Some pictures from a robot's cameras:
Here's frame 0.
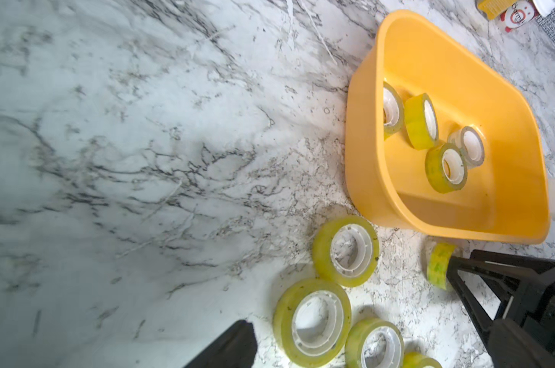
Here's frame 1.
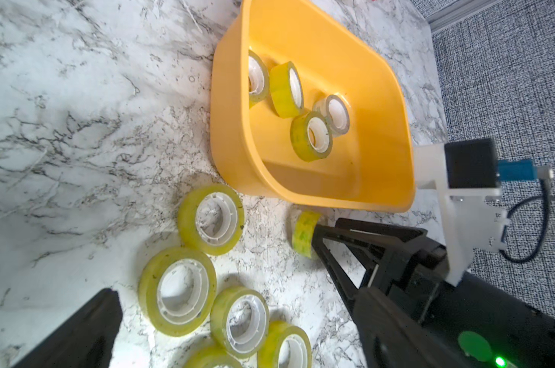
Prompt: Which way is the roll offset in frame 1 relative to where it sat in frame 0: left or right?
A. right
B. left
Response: B

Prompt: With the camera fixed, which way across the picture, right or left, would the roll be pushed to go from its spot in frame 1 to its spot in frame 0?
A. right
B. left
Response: A

